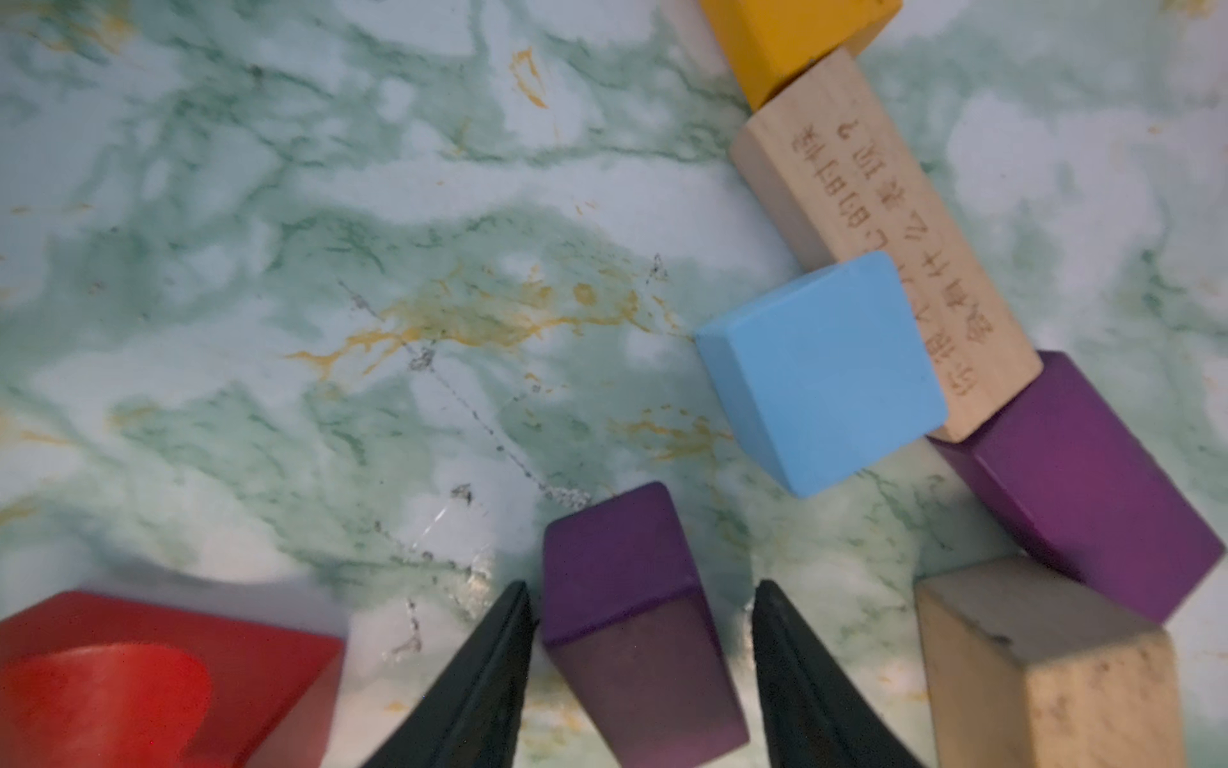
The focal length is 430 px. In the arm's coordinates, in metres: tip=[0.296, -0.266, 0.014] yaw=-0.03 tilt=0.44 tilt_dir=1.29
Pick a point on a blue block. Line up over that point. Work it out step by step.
Blue block: pixel (823, 372)
Going straight down, the gripper lands at: (635, 603)
Gap right in the image: about 0.033 m
Gap up in the image: about 0.048 m
Image right, in the arm's axes = (cos(yaw), sin(yaw)) = (cos(-0.03), sin(-0.03)) = (1.000, -0.030)
Image up, in the arm's axes = (-sin(yaw), cos(yaw)) = (0.030, 1.000)
Move = gap right * image right + gap up * image up = 0.033 * (1.000, -0.030) + 0.048 * (0.030, 1.000) = (0.034, 0.047) m
Goal = tip + move = (0.296, -0.266) + (0.034, 0.047) = (0.330, -0.219) m
Distance to move = sqrt(0.034^2 + 0.047^2) = 0.058 m
Lined up before the move (within 0.02 m)? 0.058 >= 0.02, so no
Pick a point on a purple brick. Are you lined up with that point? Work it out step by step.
Purple brick: pixel (618, 564)
Going straight down, the gripper lands at: (635, 603)
Gap right in the image: about -0.004 m
Gap up in the image: about 0.013 m
Image right, in the arm's axes = (cos(yaw), sin(yaw)) = (cos(-0.03), sin(-0.03)) = (1.000, -0.030)
Image up, in the arm's axes = (-sin(yaw), cos(yaw)) = (0.030, 1.000)
Move = gap right * image right + gap up * image up = -0.004 * (1.000, -0.030) + 0.013 * (0.030, 1.000) = (-0.004, 0.013) m
Goal = tip + move = (0.296, -0.266) + (-0.004, 0.013) = (0.292, -0.253) m
Distance to move = sqrt((-0.004)^2 + 0.013^2) = 0.014 m
Lined up (within 0.02 m)? 0.014 < 0.02, so yes
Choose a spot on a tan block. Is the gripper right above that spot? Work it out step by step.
Tan block: pixel (1037, 665)
Going straight down, the gripper lands at: (635, 603)
Gap right in the image: about 0.070 m
Gap up in the image: about -0.002 m
Image right, in the arm's axes = (cos(yaw), sin(yaw)) = (cos(-0.03), sin(-0.03)) = (1.000, -0.030)
Image up, in the arm's axes = (-sin(yaw), cos(yaw)) = (0.030, 1.000)
Move = gap right * image right + gap up * image up = 0.070 * (1.000, -0.030) + (-0.002) * (0.030, 1.000) = (0.070, -0.004) m
Goal = tip + move = (0.296, -0.266) + (0.070, -0.004) = (0.366, -0.270) m
Distance to move = sqrt(0.070^2 + (-0.004)^2) = 0.070 m
Lined up (within 0.02 m)? 0.070 >= 0.02, so no
